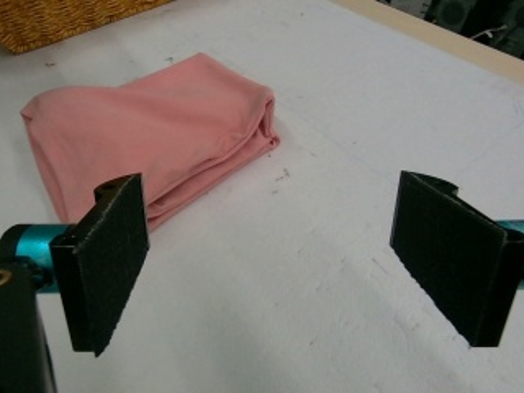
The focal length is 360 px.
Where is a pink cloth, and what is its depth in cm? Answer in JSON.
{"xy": [176, 126], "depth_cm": 29.2}
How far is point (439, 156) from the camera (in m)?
0.287
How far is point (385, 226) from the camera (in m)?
0.246
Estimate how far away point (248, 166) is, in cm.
28.8
